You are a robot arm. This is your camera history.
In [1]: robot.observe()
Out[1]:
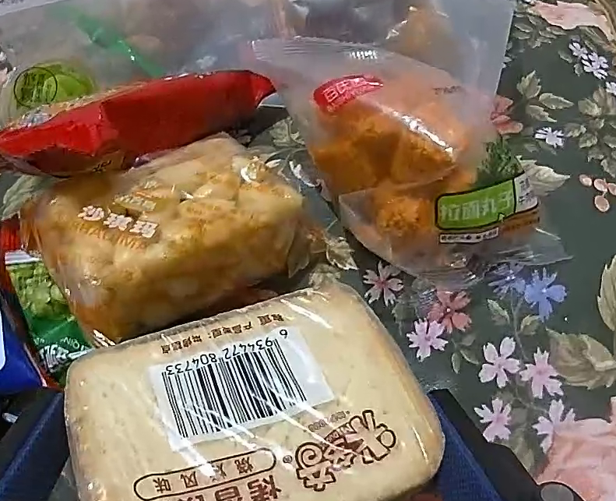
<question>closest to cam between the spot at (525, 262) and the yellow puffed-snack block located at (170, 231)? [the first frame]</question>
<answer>The yellow puffed-snack block located at (170, 231).</answer>
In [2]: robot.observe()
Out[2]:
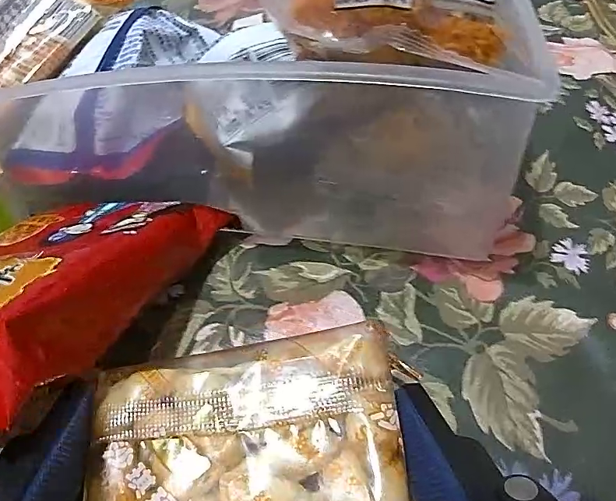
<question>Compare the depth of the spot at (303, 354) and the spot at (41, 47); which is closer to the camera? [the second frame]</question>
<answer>The spot at (303, 354).</answer>
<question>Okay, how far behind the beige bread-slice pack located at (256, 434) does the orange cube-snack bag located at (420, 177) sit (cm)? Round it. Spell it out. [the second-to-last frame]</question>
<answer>Four centimetres.</answer>
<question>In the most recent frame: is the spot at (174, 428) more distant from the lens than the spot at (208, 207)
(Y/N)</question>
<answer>N.</answer>
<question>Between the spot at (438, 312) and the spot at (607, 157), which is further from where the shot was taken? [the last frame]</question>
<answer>The spot at (607, 157).</answer>
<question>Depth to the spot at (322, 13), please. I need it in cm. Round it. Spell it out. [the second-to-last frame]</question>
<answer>Sixteen centimetres.</answer>
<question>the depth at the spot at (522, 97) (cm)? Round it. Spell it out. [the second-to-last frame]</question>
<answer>Twenty centimetres.</answer>
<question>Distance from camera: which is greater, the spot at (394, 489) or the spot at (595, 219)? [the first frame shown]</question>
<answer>The spot at (595, 219).</answer>
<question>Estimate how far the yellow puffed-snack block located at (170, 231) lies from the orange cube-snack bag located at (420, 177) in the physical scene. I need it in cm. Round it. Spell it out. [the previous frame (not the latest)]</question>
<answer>Seven centimetres.</answer>
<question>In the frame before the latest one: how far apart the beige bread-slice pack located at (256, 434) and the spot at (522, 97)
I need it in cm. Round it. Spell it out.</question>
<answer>Nineteen centimetres.</answer>
